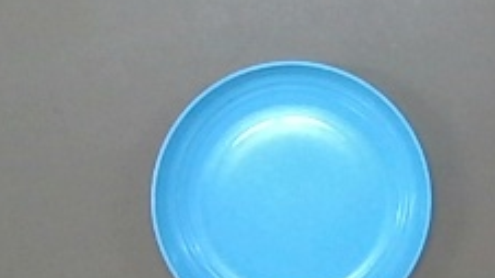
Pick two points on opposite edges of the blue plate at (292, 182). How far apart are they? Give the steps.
Real size ≈ 19.7 cm
Edge pixels: (152, 200), (430, 200)
Size in pixels = 430 - 152 = 278 px
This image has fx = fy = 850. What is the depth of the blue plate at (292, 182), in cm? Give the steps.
Distance from the camera = focal length * real size / size in pixels = 850 * 19.7 / 278 = 60.2 cm
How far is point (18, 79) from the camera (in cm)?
61.3
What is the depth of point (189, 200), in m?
0.61
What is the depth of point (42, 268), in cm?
62.3
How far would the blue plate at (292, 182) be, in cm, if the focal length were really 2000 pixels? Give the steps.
Distance from the camera = focal length * real size / size in pixels = 2000 * 19.7 / 278 = 141.7 cm
